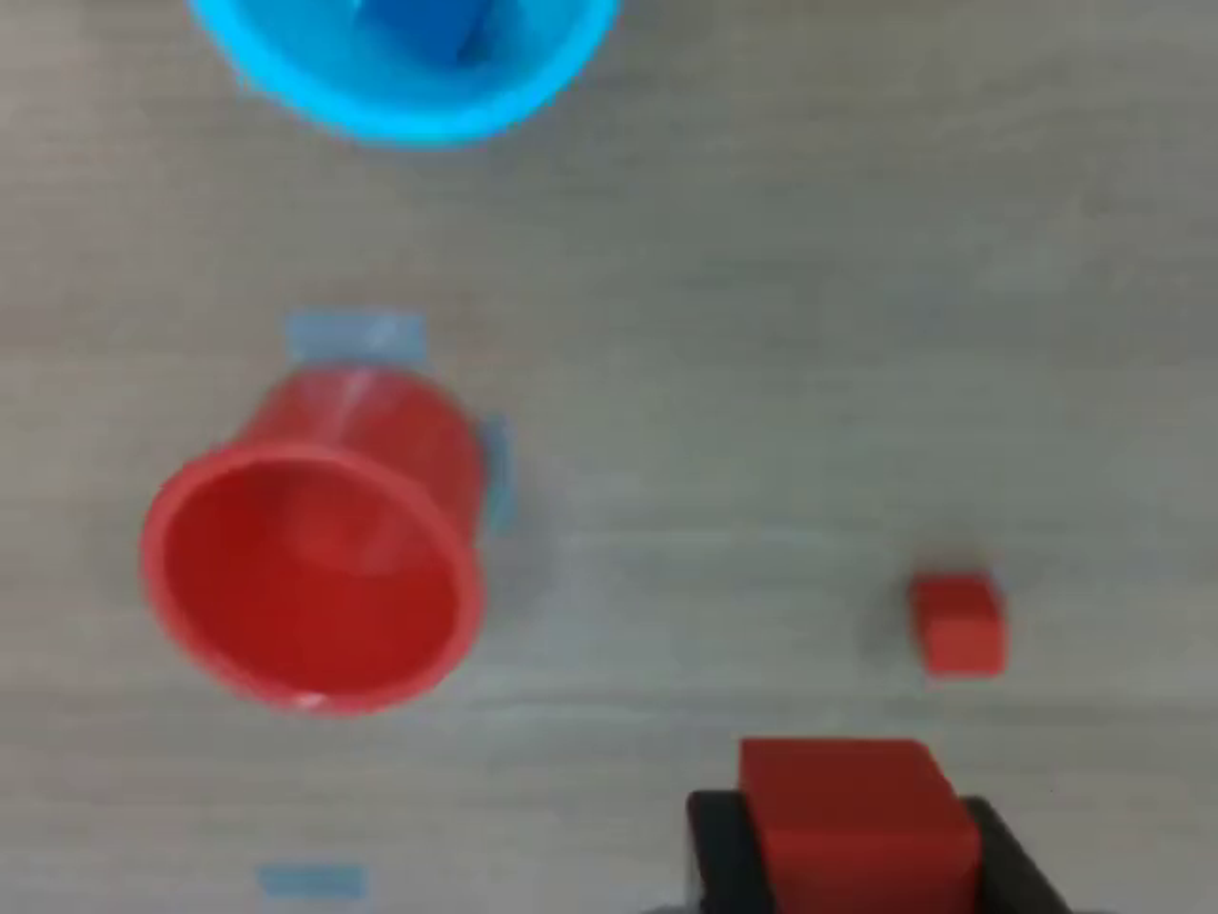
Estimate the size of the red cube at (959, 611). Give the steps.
True size ≈ 3.5 cm
Endpoints: (959, 574), (959, 675)
Size in the image = 675 - 574 = 101 px
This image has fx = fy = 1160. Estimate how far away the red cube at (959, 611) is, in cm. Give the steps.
Distance from the camera = focal length × true size / size in the image = 1160 × 3.5 / 101 = 40.2 cm
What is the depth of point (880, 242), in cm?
34.6
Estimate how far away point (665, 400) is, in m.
0.376
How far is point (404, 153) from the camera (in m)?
0.341
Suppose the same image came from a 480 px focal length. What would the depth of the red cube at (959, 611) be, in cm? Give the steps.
Distance from the camera = focal length × true size / size in the image = 480 × 3.5 / 101 = 16.6 cm
